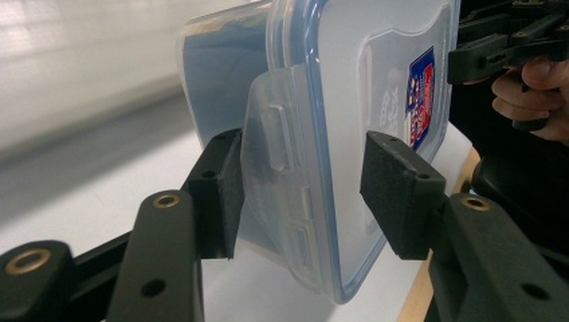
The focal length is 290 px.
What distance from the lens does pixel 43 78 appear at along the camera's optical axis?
0.681 feet

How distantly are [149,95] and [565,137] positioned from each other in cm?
35.3

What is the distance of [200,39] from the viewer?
5.02 inches

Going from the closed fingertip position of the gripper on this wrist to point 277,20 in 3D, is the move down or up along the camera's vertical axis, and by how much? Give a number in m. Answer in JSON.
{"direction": "up", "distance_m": 0.047}

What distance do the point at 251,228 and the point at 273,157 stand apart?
0.198 ft

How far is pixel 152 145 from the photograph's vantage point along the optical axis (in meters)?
0.230

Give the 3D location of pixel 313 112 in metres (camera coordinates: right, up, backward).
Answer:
(0.009, 0.016, -0.097)

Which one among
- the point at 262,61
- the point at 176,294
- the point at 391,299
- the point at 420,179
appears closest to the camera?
the point at 176,294

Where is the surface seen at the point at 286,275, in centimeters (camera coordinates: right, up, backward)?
(0.1, -8.5, -21.6)

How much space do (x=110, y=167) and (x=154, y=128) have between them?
0.049m

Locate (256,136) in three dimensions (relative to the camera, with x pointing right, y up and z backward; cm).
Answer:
(-1.1, 1.0, -11.7)

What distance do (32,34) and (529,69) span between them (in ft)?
1.214

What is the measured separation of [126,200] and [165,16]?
207mm

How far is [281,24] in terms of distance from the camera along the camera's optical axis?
0.300 ft

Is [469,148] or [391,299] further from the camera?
[469,148]

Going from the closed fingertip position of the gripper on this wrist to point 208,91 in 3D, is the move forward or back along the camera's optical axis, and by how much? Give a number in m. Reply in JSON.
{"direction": "forward", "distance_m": 0.029}

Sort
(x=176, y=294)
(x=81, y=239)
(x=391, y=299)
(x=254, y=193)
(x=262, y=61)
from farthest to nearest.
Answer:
(x=391, y=299) > (x=81, y=239) > (x=254, y=193) > (x=262, y=61) > (x=176, y=294)

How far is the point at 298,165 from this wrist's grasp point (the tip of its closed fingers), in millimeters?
6

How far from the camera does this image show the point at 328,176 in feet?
0.345

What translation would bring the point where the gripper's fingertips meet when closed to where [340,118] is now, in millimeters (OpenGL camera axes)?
(14, 20, -12)

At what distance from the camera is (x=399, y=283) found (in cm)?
25.5

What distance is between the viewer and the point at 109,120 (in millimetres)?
218

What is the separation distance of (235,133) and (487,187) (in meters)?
0.387

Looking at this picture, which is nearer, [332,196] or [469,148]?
[332,196]

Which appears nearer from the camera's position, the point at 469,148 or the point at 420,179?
the point at 420,179

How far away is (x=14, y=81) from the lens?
0.198 metres

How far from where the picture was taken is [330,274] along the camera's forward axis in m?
0.133
